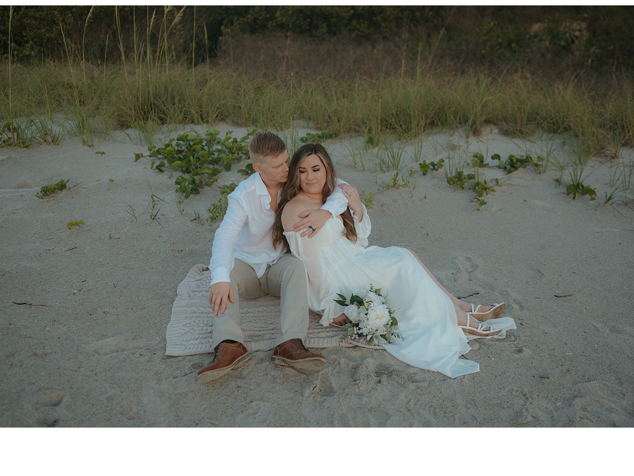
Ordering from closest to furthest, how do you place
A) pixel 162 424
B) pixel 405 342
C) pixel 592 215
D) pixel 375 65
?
pixel 162 424, pixel 405 342, pixel 592 215, pixel 375 65

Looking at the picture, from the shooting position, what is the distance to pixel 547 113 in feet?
21.2

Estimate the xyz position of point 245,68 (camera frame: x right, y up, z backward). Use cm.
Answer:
(-121, 286, -872)

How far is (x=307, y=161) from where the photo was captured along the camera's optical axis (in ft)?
10.6

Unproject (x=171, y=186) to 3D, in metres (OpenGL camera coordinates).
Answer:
(-1.48, 0.52, -5.24)

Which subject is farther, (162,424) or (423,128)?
(423,128)

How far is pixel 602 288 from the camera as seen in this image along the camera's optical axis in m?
3.81

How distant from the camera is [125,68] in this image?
21.7 ft

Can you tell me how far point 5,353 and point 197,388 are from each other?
1.12 metres

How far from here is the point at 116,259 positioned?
4.08 metres

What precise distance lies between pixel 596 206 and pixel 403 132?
2.35 metres

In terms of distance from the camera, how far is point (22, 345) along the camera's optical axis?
2.93 m

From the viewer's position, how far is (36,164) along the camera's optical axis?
575 cm

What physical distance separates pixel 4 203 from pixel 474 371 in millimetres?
4471

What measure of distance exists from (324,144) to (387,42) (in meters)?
5.63

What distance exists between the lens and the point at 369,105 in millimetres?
6480

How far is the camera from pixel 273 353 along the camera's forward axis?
2.85 meters

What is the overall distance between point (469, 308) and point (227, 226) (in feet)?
5.32

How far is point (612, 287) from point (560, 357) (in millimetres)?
1166

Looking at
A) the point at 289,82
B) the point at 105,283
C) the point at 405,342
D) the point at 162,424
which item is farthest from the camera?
the point at 289,82

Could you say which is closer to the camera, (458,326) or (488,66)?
(458,326)

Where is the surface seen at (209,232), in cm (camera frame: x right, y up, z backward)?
(-94, 5, -450)

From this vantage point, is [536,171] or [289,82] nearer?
[536,171]
